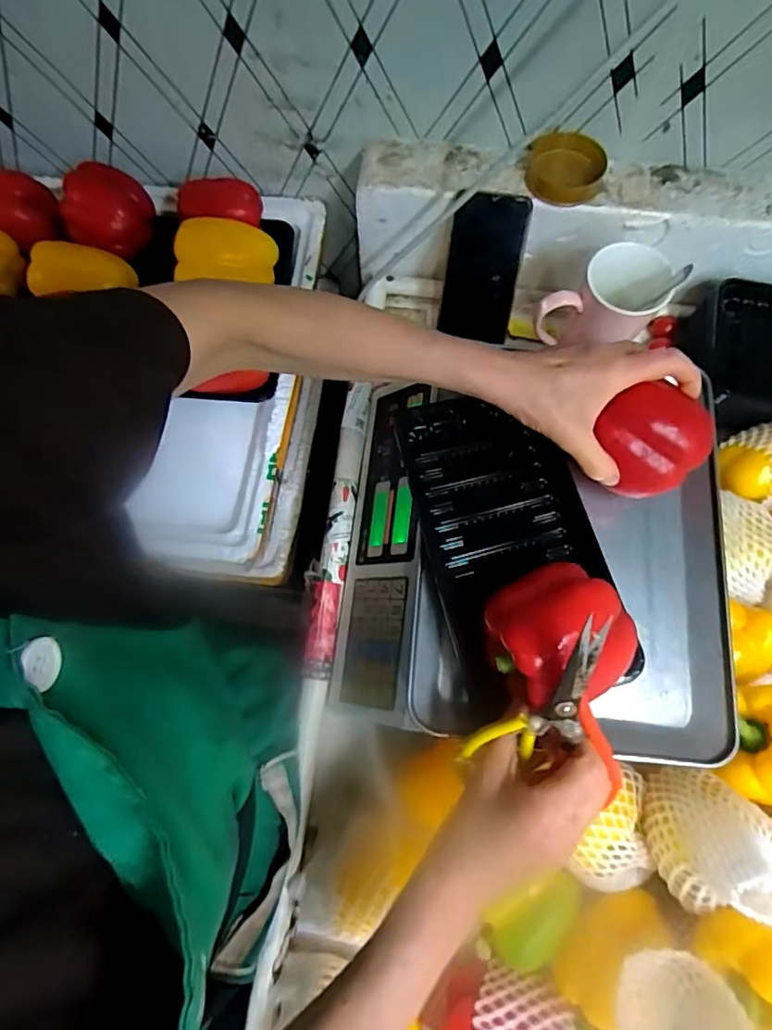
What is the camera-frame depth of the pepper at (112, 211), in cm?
56.8
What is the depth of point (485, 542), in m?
0.409
